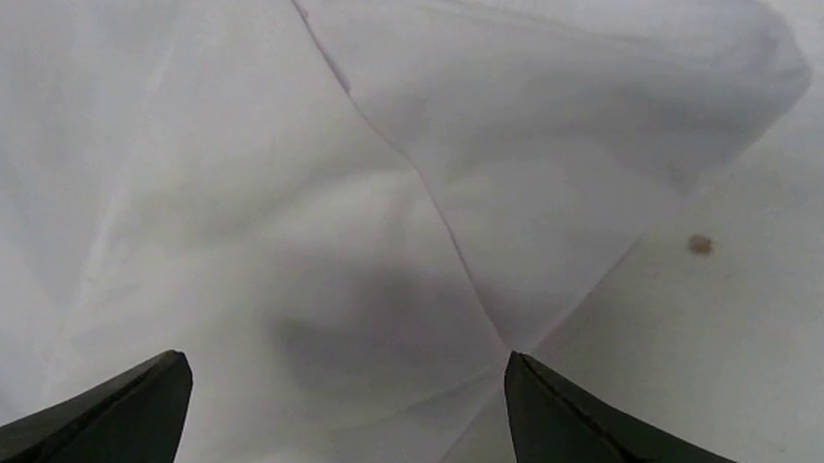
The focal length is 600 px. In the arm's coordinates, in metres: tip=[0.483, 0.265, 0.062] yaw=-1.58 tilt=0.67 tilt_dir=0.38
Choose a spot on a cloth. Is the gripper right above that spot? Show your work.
Cloth: pixel (332, 164)
Going straight down, the gripper lands at: (390, 318)
Offset right in the image ≈ -0.018 m
Offset up in the image ≈ 0.048 m
Image right, in the arm's axes = (cos(yaw), sin(yaw)) = (cos(-1.58), sin(-1.58)) = (-0.009, -1.000)
Image up, in the arm's axes = (-sin(yaw), cos(yaw)) = (1.000, -0.009)
Move = offset right × image right + offset up × image up = -0.018 × (-0.009, -1.000) + 0.048 × (1.000, -0.009) = (0.048, 0.018) m
Target = tip + move = (0.483, 0.265) + (0.048, 0.018) = (0.531, 0.283) m
Length of the move = √(0.048² + 0.018²) = 0.051 m
Lined up (within 0.02 m)? 0.051 ≥ 0.02, so no
